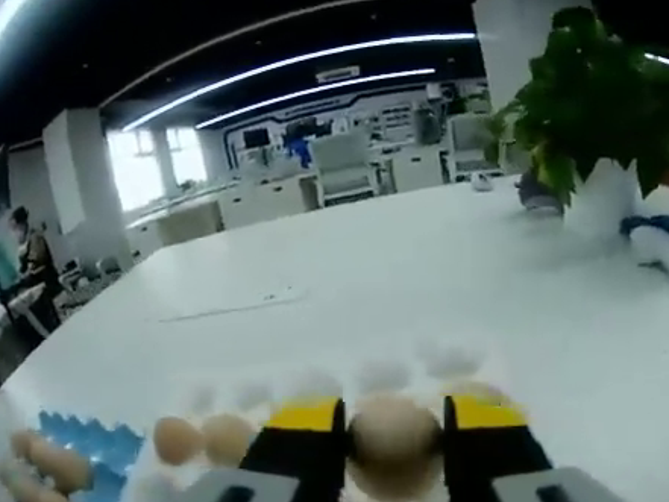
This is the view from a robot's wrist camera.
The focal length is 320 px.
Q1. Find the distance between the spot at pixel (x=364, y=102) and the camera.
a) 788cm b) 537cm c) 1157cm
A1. b)

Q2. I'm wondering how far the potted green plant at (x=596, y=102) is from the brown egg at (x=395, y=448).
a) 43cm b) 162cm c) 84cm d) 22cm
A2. a)

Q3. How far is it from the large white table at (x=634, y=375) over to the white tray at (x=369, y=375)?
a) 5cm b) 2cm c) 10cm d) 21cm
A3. d)

